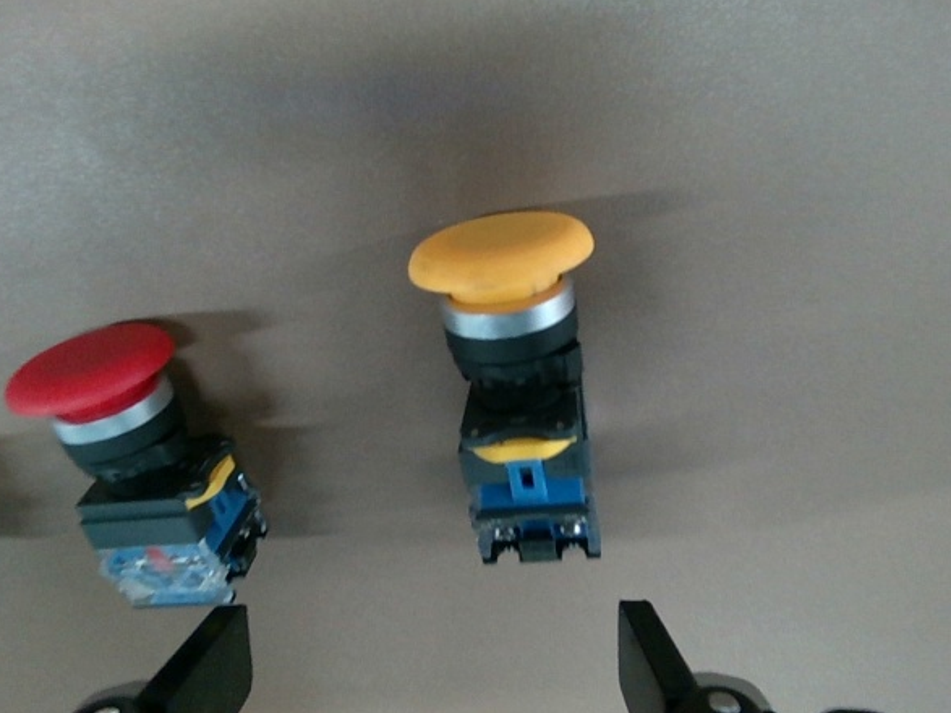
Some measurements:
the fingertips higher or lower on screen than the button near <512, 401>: Lower.
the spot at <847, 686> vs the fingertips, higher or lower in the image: Lower.
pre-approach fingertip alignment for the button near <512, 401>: 1.9 cm to the right; 5.8 cm up.
